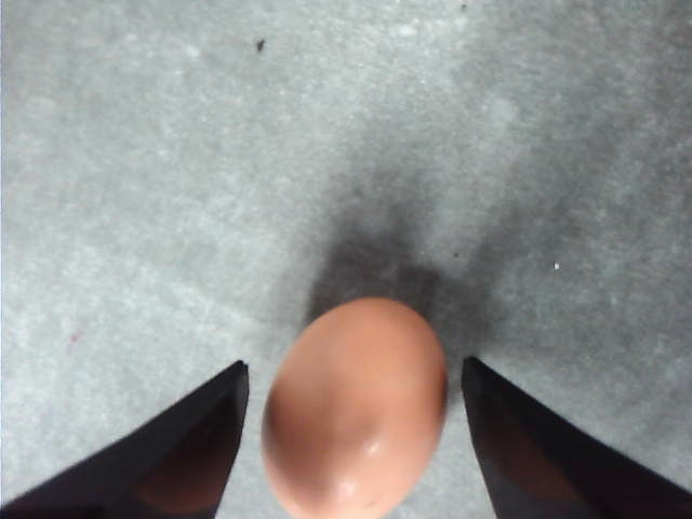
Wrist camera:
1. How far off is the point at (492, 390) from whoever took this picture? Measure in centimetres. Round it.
10 centimetres
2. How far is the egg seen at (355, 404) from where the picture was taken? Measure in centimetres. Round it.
11 centimetres
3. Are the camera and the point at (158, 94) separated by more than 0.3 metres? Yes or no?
no
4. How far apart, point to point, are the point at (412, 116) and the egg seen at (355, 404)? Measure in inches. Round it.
3 inches
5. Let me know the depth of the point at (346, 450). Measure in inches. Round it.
4 inches
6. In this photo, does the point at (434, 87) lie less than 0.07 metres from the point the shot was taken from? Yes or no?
no
